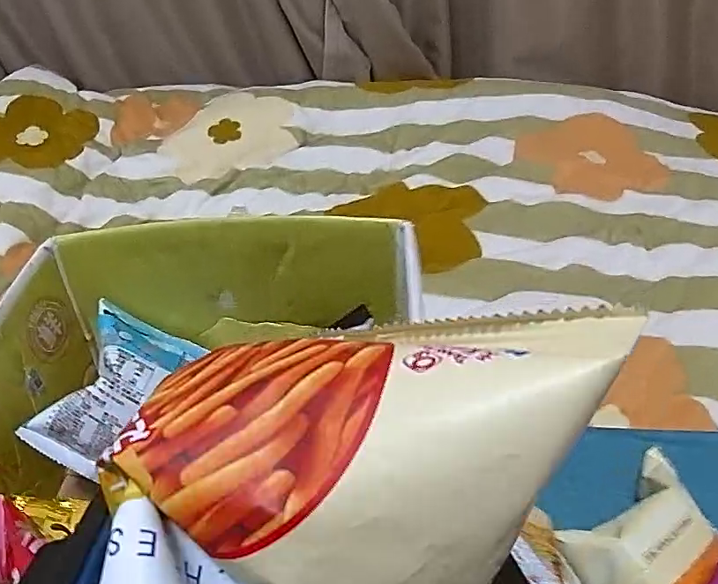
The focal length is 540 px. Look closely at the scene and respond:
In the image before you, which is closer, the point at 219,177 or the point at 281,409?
the point at 281,409

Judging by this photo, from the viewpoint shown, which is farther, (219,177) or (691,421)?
(219,177)

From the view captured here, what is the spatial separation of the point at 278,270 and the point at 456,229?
1.552 ft

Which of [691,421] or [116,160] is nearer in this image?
[691,421]

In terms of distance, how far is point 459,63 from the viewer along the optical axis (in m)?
1.212

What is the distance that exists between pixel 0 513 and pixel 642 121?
45.25 inches

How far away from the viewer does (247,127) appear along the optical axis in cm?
100.3

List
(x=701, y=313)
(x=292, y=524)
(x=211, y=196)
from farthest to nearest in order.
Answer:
(x=211, y=196), (x=701, y=313), (x=292, y=524)

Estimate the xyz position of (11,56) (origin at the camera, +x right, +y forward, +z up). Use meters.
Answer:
(-0.919, 1.181, 0.697)

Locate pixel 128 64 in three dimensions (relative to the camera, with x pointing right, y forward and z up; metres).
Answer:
(-0.602, 1.306, 0.645)

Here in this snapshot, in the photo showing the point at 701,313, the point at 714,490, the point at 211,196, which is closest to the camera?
the point at 714,490

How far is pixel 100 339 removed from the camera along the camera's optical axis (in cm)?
31.9

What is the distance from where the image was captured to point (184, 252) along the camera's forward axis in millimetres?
339

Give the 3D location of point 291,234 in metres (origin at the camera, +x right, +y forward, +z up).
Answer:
(-0.040, 0.325, 0.035)

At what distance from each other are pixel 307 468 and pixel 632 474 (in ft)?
1.047

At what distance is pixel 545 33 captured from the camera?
1.083 meters

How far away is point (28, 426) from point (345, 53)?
1.120 meters

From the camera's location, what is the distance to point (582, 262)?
2.358 feet

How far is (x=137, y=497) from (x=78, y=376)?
32.8cm

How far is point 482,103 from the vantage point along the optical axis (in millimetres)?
1006

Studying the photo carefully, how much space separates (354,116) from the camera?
1039mm

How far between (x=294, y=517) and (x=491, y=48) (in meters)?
1.276

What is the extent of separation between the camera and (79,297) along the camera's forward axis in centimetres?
35.6
